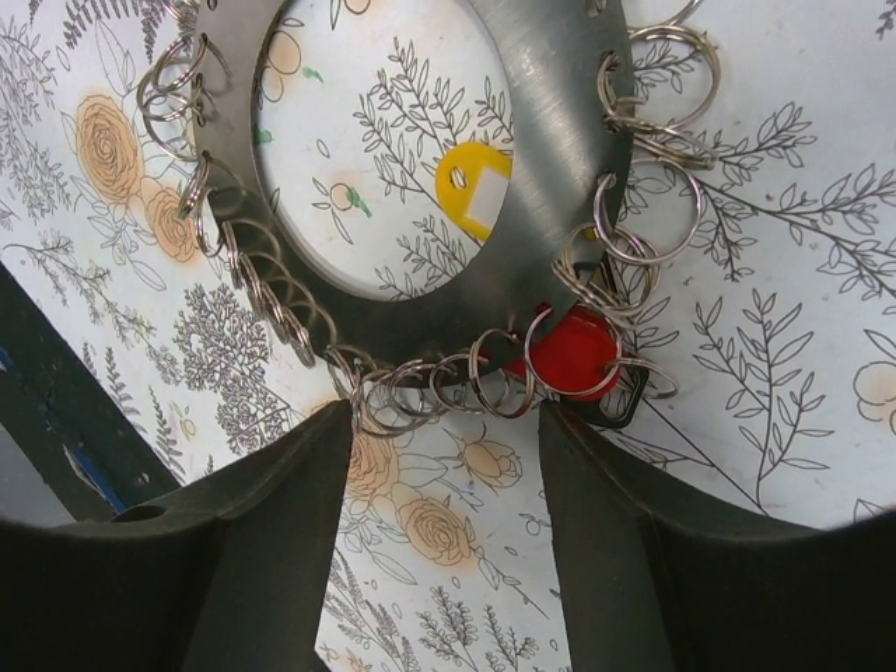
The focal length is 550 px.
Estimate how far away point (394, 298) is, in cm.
16.5
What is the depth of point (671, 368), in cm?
13.2
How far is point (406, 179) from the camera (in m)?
0.150
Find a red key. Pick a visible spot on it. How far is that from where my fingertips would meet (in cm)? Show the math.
Where the fingertips would meet: pixel (443, 413), depth ~ 14.9 cm
Red key: pixel (574, 357), depth ~ 13.6 cm
Ahead = object depth - fingertip depth = 13.6 - 14.9 = -1.3 cm
Right of the fingertips ~ 3.3 cm
Down from the fingertips ~ -1.5 cm
Total distance = sqrt(ahead**2 + right**2 + down**2) = sqrt((-1.3)**2 + 3.3**2 + (-1.5)**2) = 3.9 cm
